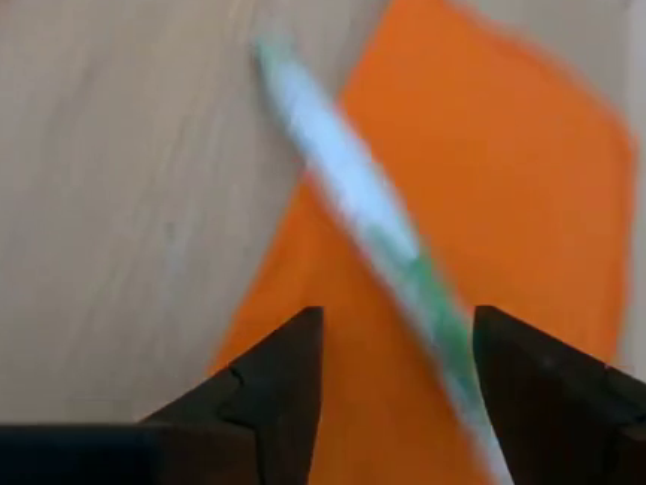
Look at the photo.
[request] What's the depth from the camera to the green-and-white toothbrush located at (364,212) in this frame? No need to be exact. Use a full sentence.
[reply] Relative to the camera, the green-and-white toothbrush located at (364,212) sits at a depth of 5 inches.
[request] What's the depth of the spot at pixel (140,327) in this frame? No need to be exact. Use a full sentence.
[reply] Relative to the camera, the spot at pixel (140,327) sits at a depth of 4 inches.
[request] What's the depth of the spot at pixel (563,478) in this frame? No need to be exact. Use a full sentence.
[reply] Relative to the camera, the spot at pixel (563,478) sits at a depth of 3 inches.
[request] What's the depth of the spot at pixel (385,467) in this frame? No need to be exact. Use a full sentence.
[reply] Relative to the camera, the spot at pixel (385,467) sits at a depth of 4 inches.
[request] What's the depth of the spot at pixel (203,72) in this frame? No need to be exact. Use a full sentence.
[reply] Relative to the camera, the spot at pixel (203,72) sits at a depth of 5 inches.
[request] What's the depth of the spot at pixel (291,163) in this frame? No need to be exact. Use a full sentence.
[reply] Relative to the camera, the spot at pixel (291,163) sits at a depth of 5 inches.
